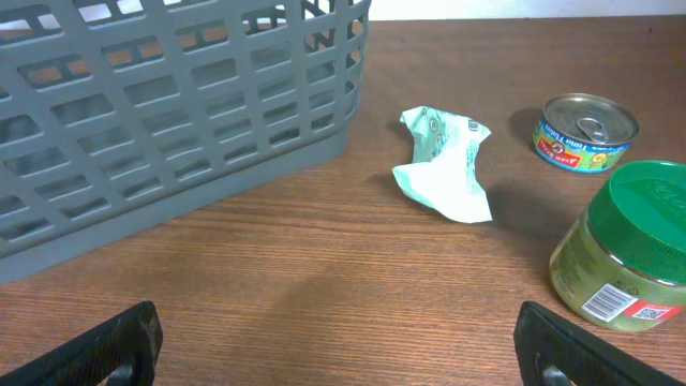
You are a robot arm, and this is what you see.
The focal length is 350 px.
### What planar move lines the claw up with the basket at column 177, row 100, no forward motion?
0.10 meters left, then 0.03 meters up

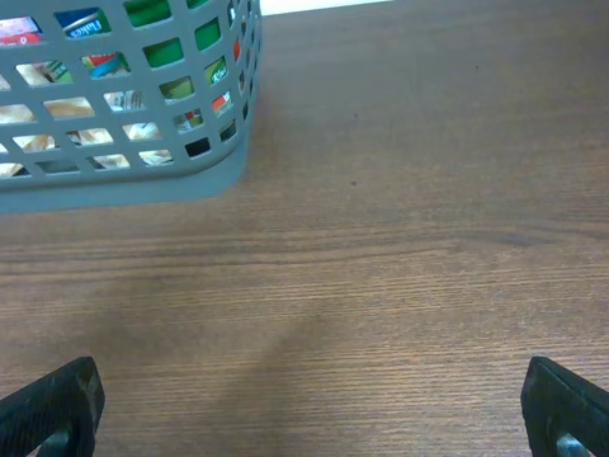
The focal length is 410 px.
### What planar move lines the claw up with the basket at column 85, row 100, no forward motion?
0.14 meters left, then 0.04 meters up

